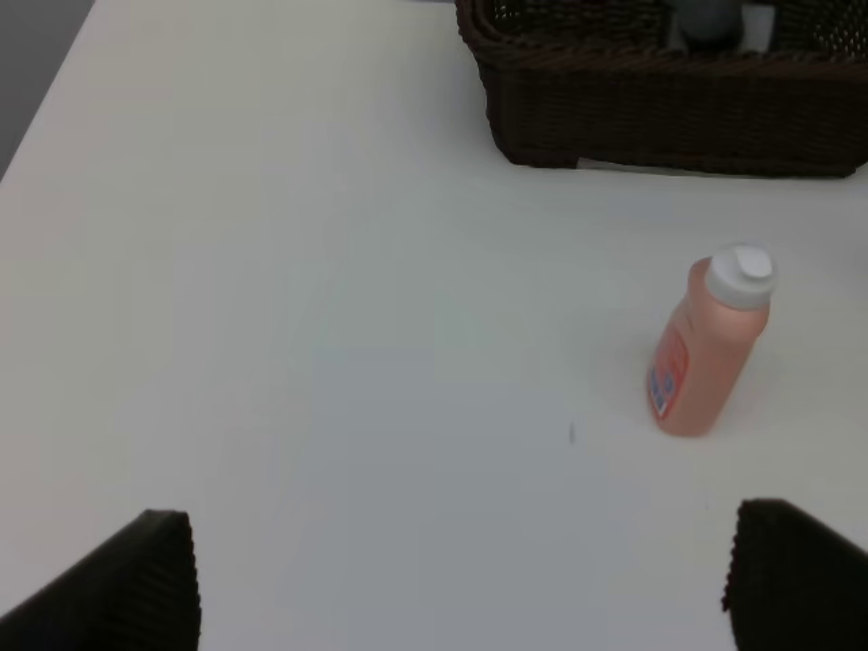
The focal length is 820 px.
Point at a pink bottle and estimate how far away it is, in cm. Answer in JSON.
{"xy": [715, 326], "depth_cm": 34.2}
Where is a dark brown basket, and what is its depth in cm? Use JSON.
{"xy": [583, 80], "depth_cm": 46.1}
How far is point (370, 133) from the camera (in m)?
0.55
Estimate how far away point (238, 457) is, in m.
0.40
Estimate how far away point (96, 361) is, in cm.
43.3
